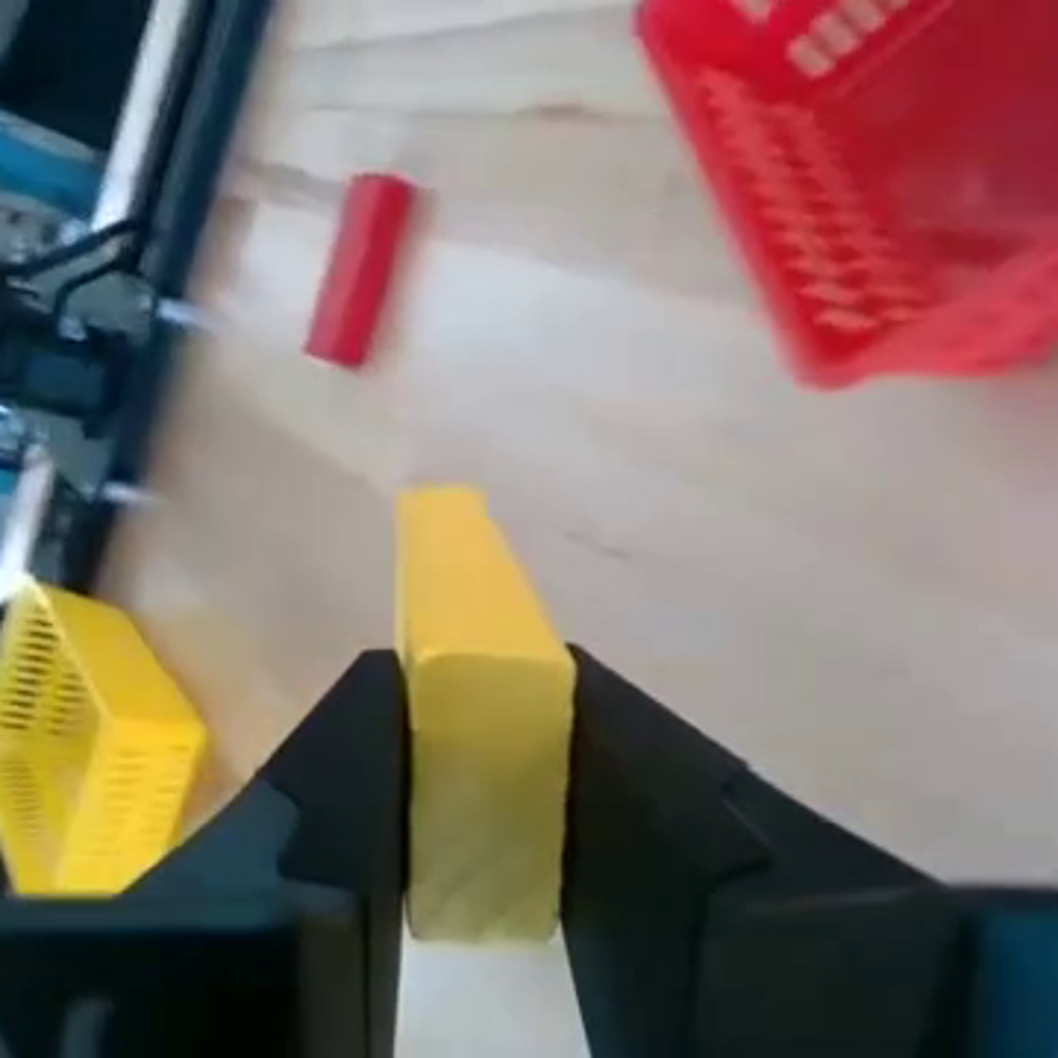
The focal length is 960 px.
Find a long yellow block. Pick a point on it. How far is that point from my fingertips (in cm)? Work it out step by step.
Where the fingertips would meet: pixel (481, 688), depth ≈ 10.9 cm
Long yellow block: pixel (477, 706), depth ≈ 8.5 cm
Forward = object depth − fingertip depth = 8.5 − 10.9 = -2.4 cm
Right of the fingertips ≈ -0.3 cm
Down from the fingertips ≈ -0.2 cm
Straight-line distance = √(forward² + right² + down²) = √((-2.4)² + (-0.3)² + (-0.2)²) = 2.4 cm
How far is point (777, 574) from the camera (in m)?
0.23
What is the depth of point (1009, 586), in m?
0.18
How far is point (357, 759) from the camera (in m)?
0.07
